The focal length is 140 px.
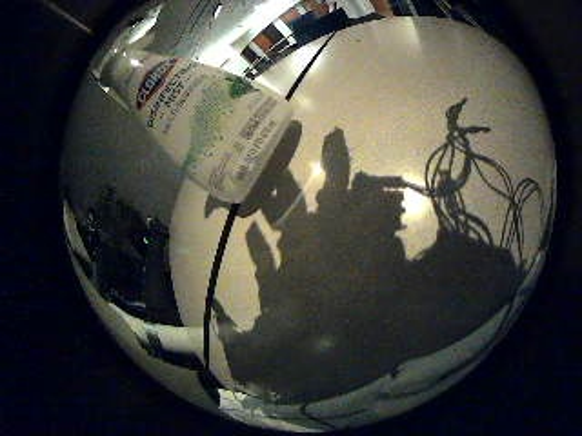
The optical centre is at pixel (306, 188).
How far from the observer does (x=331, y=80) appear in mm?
131

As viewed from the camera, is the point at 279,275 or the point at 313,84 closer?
the point at 279,275

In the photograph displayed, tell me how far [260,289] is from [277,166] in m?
0.100

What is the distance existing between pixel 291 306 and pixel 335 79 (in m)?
0.205

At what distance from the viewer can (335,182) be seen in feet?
0.265

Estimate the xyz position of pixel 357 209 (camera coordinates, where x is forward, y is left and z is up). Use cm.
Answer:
(6.7, -2.5, -1.3)

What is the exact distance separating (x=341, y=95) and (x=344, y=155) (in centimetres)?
6.9

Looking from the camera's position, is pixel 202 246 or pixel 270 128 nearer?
pixel 270 128

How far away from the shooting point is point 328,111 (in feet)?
0.362

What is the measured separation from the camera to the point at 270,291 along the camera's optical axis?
73 mm

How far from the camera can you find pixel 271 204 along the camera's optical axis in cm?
10.4

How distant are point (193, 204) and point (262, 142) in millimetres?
264

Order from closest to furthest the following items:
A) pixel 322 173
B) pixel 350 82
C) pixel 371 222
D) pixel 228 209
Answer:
pixel 371 222 < pixel 322 173 < pixel 350 82 < pixel 228 209

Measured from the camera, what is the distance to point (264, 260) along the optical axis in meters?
0.086

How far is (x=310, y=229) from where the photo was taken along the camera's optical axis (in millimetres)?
77

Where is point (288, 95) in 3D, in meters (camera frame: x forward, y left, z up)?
(0.179, 0.031, 0.132)

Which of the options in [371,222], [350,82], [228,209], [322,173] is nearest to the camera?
[371,222]

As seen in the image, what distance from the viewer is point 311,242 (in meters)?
0.073

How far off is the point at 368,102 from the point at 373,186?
6.8 cm

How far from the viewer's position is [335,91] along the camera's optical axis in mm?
117

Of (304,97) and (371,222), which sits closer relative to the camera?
(371,222)

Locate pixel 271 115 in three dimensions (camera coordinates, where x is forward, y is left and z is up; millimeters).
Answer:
(101, 30, 56)

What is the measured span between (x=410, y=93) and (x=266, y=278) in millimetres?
165
